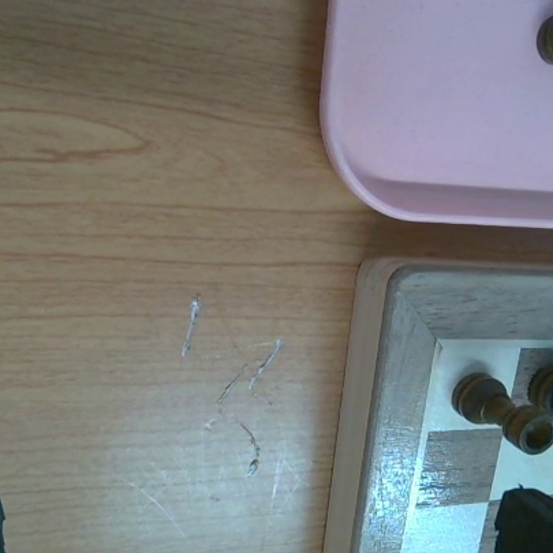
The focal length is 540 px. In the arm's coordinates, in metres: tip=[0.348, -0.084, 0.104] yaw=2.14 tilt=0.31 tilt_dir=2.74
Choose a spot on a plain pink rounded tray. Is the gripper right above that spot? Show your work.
Plain pink rounded tray: at (449, 126)
Where the gripper would land: (181, 364)
Error right in the image ≈ 0.091 m
Error up in the image ≈ 0.079 m
Image right, in the arm's axes = (cos(yaw), sin(yaw)) = (cos(2.14), sin(2.14)) = (-0.539, 0.842)
Image up, in the arm's axes = (-sin(yaw), cos(yaw)) = (-0.842, -0.539)
Move = error right · image right + error up · image up = 0.091 · (-0.539, 0.842) + 0.079 · (-0.842, -0.539) = (-0.116, 0.034) m
New position = tip + move = (0.348, -0.084) + (-0.116, 0.034) = (0.232, -0.050) m
Distance to move = √((-0.116)² + 0.034²) = 0.121 m
Lined up (within 0.02 m)? 0.121 ≥ 0.02, so no
